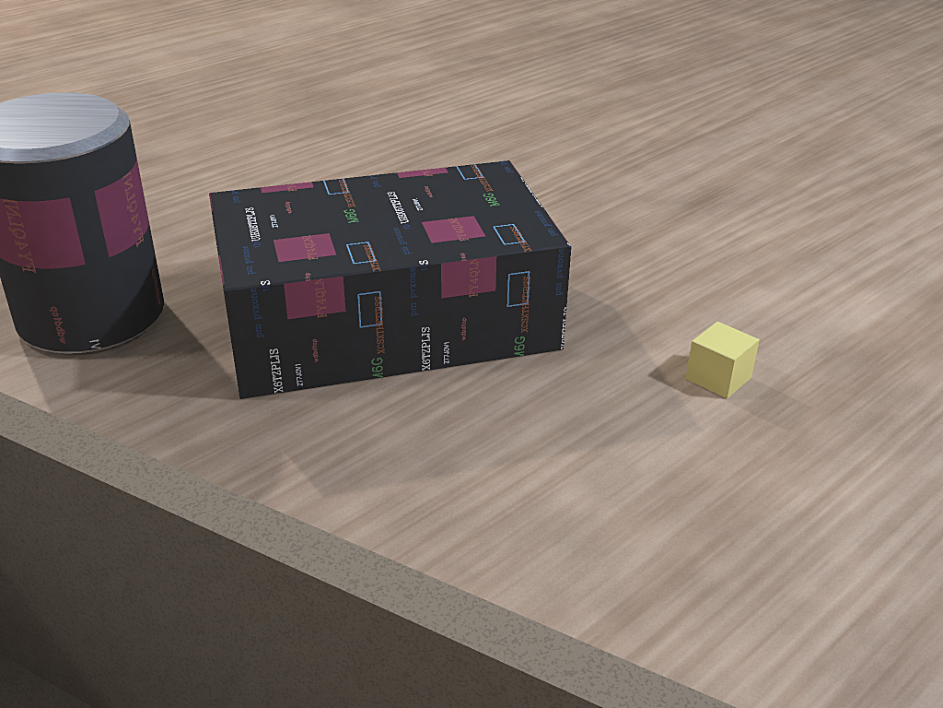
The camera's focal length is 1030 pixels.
### how far away is the box at (388, 276) from the camera in this shot
In centimetres, please.
Roughly 46.6 centimetres.

### Say whether the point at (145, 213) is located less than 90 centimetres from the camera that shot this. Reply YES or NO.
YES.

### camera to the block at (722, 359) distance pls
In centimetres, please.
Roughly 47.9 centimetres.

### The point at (888, 364) and the point at (727, 536): which of them is farther from the lens?
The point at (888, 364).

### Which one is farther, camera-wise: the point at (451, 218) or the point at (130, 700)?
The point at (451, 218).

### What is the distance between the camera and the can at (75, 225)? In centimetres, please.
Roughly 46.8 centimetres.

### Where along the depth axis is the point at (514, 294), counting from the camera? In centimetres, please.
Roughly 49.0 centimetres.

### From this vantage point, how far off is the point at (230, 383)? In centimetres, please.
Roughly 49.2 centimetres.

